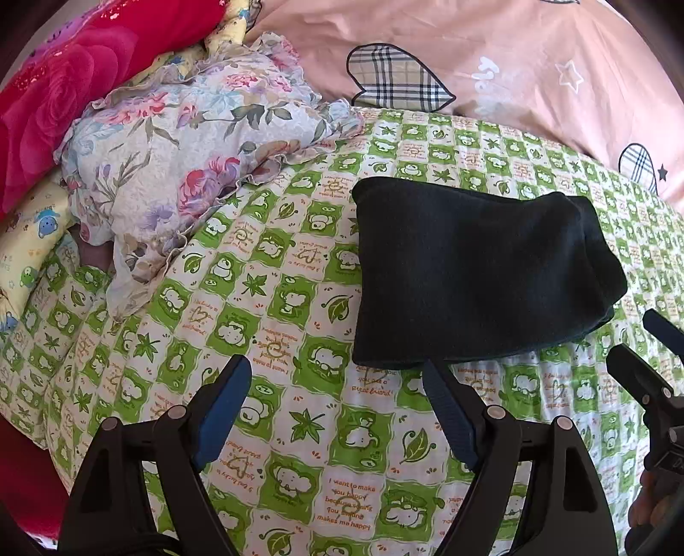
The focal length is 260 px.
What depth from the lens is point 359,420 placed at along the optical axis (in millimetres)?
170

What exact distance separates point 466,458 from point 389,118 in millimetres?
448

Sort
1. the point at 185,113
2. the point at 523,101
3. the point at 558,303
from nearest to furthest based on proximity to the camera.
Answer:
the point at 558,303, the point at 185,113, the point at 523,101

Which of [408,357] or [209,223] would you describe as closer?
[408,357]

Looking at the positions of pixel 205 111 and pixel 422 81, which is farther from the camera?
pixel 422 81

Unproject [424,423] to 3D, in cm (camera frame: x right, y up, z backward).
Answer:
(6.2, -9.5, -16.1)

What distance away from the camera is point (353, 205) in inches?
11.01

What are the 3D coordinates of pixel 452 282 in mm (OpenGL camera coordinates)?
(78, 4, -167)

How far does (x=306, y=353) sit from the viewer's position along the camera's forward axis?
204 millimetres

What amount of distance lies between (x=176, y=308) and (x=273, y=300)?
3.92 inches

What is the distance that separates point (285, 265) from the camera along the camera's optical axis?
0.249 metres

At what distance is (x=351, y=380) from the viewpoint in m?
0.188

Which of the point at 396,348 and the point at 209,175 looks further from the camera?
the point at 209,175

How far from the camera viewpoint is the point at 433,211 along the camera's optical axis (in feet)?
0.638

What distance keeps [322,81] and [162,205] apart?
37.8cm

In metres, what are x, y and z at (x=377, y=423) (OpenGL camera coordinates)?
(0.028, -0.095, -0.166)

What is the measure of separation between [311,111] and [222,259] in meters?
0.272

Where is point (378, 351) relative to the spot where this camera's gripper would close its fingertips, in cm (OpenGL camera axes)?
(2.4, -0.3, -2.1)

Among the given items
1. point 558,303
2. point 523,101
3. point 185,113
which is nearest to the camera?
point 558,303

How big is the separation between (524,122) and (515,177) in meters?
0.153

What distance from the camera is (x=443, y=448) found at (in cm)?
14.7

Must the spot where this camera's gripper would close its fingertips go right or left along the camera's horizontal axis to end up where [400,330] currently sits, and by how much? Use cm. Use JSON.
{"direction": "right", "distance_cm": 3.8}

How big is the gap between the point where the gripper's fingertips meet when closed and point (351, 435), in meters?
0.075

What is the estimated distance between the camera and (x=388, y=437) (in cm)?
15.8

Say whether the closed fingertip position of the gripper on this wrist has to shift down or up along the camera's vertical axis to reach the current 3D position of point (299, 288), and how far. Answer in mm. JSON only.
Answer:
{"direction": "up", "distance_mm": 34}

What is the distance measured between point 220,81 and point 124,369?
371mm

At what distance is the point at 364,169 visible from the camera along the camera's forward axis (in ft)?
1.002
